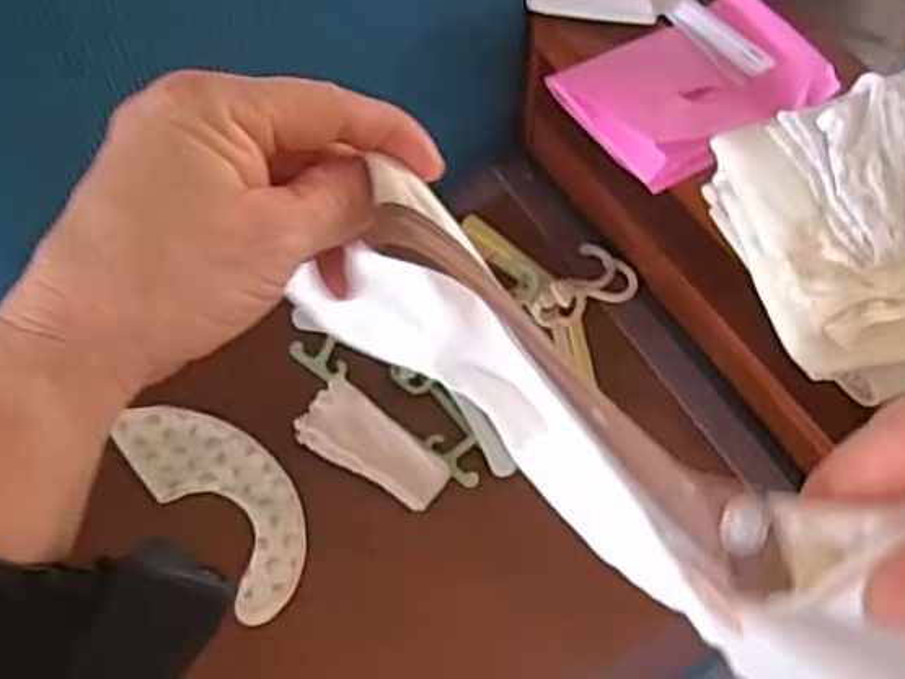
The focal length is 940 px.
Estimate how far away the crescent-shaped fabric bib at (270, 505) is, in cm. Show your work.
Edge pixels: (130, 408), (276, 616)
Real size: about 20.8 cm
Size in pixels = sqrt((276 - 130)^2 + (616 - 408)^2) = 254 px
Depth = focal length * real size / size in pixels = 940 * 20.8 / 254 = 77.0 cm
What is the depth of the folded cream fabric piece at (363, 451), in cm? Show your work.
Edge pixels: (312, 401), (432, 502)
Real size: about 13.3 cm
Size in pixels = sqrt((432 - 312)^2 + (502 - 401)^2) = 157 px
Depth = focal length * real size / size in pixels = 940 * 13.3 / 157 = 79.6 cm
